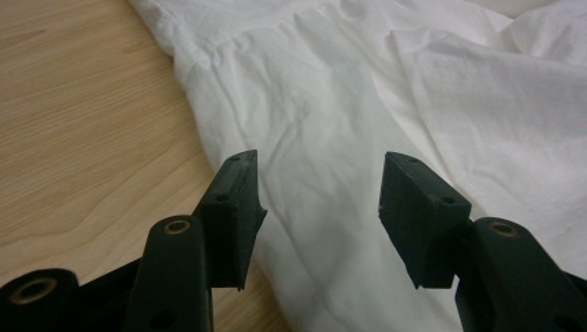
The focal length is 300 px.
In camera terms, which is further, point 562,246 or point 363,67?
point 363,67

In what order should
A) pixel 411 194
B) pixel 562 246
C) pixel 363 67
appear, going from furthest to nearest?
pixel 363 67 → pixel 562 246 → pixel 411 194

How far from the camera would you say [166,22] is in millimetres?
214

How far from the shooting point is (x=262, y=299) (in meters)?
0.129

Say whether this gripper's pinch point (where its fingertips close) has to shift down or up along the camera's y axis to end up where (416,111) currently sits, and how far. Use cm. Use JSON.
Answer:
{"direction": "up", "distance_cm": 4.3}

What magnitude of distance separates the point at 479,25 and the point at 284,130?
7.94 inches

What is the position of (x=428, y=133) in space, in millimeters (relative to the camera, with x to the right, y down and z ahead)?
(84, -20, 186)

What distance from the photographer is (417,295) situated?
4.60 inches

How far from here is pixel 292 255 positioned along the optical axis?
12.7 centimetres

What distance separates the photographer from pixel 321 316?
12.3 cm

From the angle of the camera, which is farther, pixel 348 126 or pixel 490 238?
pixel 348 126

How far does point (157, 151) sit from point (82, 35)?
0.399 ft

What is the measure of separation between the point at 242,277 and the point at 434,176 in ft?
0.196

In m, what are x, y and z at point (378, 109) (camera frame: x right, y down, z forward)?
(0.052, -0.035, 0.184)

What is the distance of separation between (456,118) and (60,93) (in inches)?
9.68

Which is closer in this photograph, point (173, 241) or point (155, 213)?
point (173, 241)

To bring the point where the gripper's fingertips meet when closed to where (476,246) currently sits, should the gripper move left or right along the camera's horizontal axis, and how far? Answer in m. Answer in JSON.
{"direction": "right", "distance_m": 0.030}

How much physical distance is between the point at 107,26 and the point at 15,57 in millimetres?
59

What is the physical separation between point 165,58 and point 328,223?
15.8 cm

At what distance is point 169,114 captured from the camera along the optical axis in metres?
0.179

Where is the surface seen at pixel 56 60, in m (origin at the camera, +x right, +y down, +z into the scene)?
(-0.157, -0.070, 0.196)

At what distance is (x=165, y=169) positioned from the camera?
0.161 metres

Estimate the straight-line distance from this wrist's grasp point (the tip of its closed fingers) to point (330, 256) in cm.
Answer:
3.2

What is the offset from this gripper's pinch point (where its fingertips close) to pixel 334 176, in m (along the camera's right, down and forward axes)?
(0.011, -0.002, 0.041)

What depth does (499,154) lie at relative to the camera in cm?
17.6

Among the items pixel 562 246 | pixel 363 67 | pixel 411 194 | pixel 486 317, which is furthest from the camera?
pixel 363 67

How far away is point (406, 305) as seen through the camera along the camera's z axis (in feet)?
0.393
